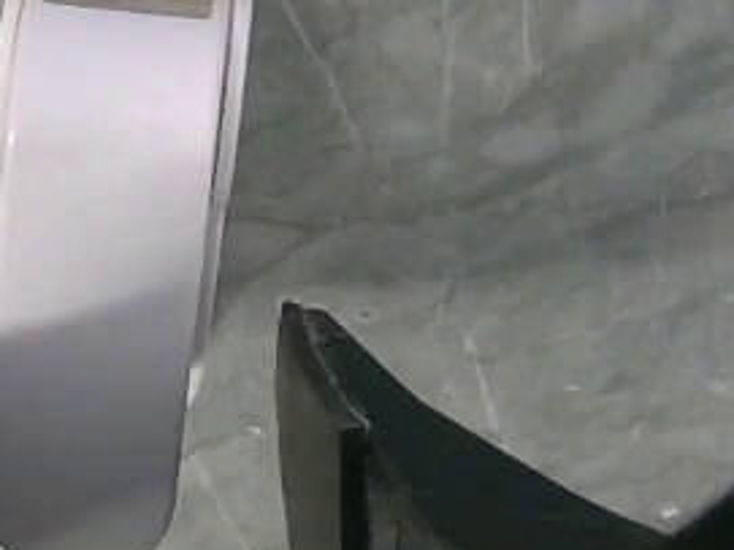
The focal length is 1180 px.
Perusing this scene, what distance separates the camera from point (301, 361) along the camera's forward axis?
0.126m

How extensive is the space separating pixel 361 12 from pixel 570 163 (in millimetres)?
35

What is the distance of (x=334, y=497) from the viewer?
0.340ft

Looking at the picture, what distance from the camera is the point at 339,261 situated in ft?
0.534

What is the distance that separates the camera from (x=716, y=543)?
0.044m

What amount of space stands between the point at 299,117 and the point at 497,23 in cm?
2.7

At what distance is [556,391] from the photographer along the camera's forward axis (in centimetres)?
17.5

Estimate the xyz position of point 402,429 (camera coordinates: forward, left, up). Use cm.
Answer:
(10.4, -0.2, -1.3)

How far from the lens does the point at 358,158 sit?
15.6cm

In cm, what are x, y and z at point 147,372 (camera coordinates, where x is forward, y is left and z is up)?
(13.3, 2.5, -1.1)

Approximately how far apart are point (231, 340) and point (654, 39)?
0.069 m

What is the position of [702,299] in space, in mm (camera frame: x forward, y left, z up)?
(171, -45, -3)

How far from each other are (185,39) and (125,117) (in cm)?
1.1

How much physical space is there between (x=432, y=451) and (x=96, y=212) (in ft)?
0.160

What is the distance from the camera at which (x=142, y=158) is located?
0.409ft

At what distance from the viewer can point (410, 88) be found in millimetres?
153

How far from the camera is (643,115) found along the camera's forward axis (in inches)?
6.20
